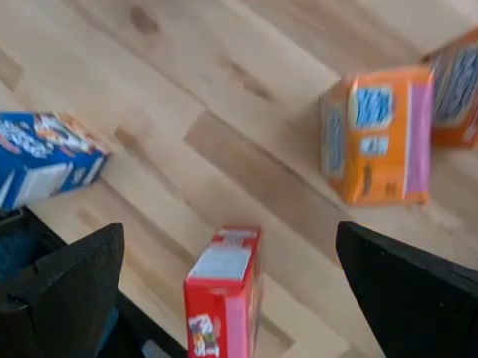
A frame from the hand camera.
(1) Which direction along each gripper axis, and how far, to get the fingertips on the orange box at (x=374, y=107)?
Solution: right 7.7 cm, up 3.2 cm, forward 7.3 cm
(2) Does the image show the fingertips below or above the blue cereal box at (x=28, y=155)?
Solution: below
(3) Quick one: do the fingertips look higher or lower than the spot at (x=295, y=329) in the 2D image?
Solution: higher
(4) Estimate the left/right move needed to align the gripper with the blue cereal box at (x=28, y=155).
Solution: left 14.6 cm
